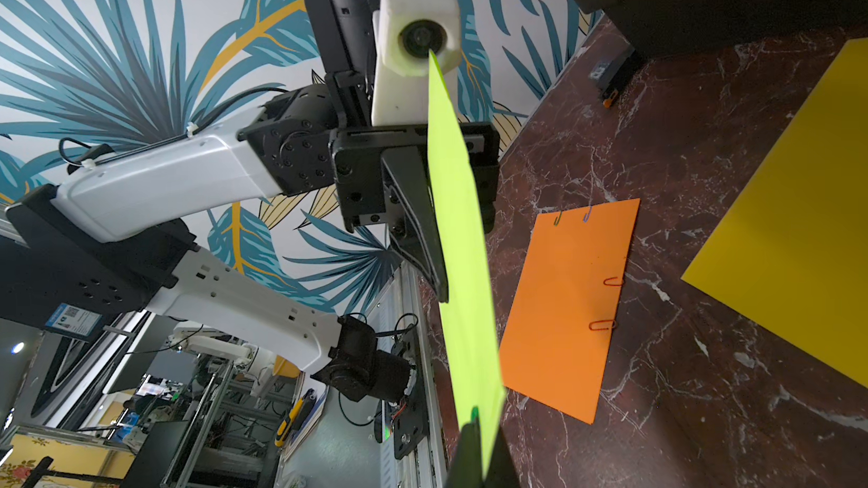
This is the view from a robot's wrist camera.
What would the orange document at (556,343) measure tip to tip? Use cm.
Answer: 20.9 centimetres
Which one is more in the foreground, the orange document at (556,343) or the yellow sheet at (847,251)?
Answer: the yellow sheet
